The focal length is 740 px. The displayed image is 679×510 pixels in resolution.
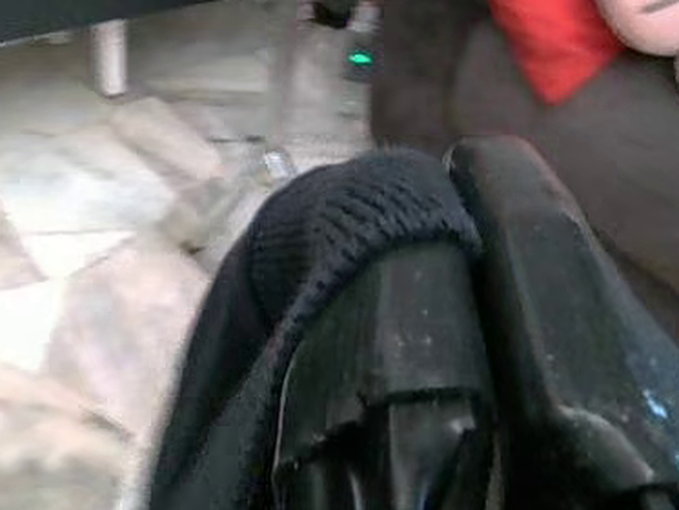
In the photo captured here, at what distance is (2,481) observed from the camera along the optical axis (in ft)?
2.796

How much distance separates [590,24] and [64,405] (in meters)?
0.803

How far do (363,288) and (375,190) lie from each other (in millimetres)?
14

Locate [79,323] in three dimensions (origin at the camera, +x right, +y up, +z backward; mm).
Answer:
(-360, -94, -1021)

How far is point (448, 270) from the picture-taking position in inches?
2.53

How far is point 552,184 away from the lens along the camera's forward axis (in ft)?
0.257

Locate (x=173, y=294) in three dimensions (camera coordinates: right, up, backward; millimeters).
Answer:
(-243, -57, -1089)

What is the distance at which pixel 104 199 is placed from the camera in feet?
3.947

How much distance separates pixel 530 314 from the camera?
61 mm

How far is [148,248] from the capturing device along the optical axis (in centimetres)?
114.5

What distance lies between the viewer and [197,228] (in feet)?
3.860

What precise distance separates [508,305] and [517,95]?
973 mm

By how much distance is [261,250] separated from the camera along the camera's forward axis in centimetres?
8.6

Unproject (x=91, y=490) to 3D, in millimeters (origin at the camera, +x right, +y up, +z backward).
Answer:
(-285, -271, -861)

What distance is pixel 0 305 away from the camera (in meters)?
1.017
